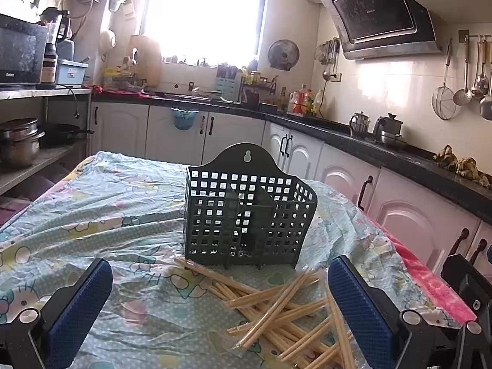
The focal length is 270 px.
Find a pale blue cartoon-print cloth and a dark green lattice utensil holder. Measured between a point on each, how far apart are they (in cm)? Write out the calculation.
Pale blue cartoon-print cloth: at (53, 243), depth ≈ 33.1 cm
Dark green lattice utensil holder: at (249, 217), depth ≈ 34.7 cm
Offset in the image plane ≈ 28.5 cm
Depth offset = 34.7 − 33.1 = 1.6 cm
Straight-line distance = √(offset in the image plane² + depth offset²) = √(28.5² + 1.6²) = 28.5 cm
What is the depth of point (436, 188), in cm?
45.6
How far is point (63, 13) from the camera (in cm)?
94.5
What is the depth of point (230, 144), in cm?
182.0
